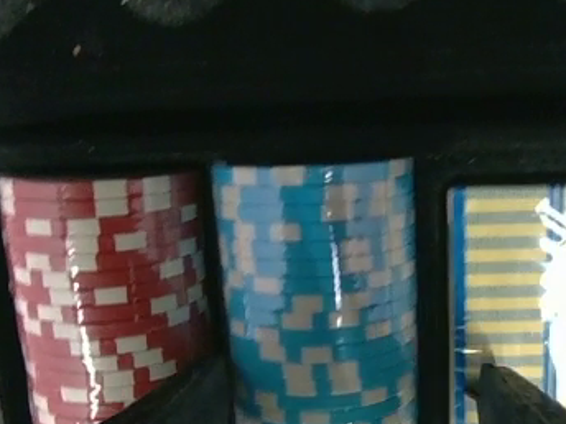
Query: I'm trying to figure out if the spot at pixel (459, 406) or the spot at pixel (234, 13) is closer to the camera. Which?
Options: the spot at pixel (459, 406) | the spot at pixel (234, 13)
Result: the spot at pixel (234, 13)
Query: How far is the spot at pixel (459, 406) to the spot at pixel (92, 166)?
Options: 176 millimetres | 90 millimetres | 126 millimetres
Result: 90 millimetres
Query: How much distance separates the camera from the spot at pixel (543, 326)?
Options: 48 millimetres | 82 millimetres | 142 millimetres
Result: 142 millimetres
Query: dist the spot at pixel (543, 326) to the spot at pixel (198, 331)?
Options: 72 millimetres | 203 millimetres | 121 millimetres
Result: 72 millimetres
Query: Camera distance of the spot at pixel (185, 161)?
Options: 139 millimetres | 305 millimetres | 669 millimetres
Result: 139 millimetres
